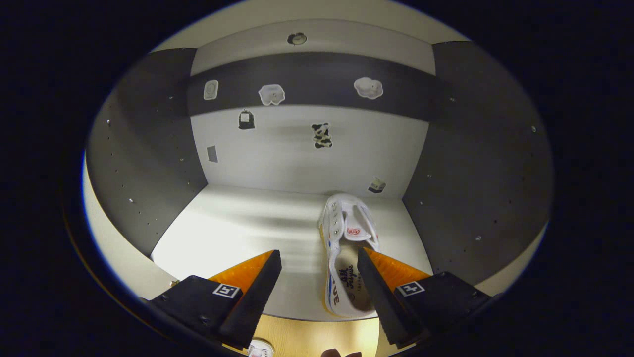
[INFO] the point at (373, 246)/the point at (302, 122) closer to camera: The point at (373, 246)
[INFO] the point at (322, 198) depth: 34.4 centimetres
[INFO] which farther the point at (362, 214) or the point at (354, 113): The point at (354, 113)
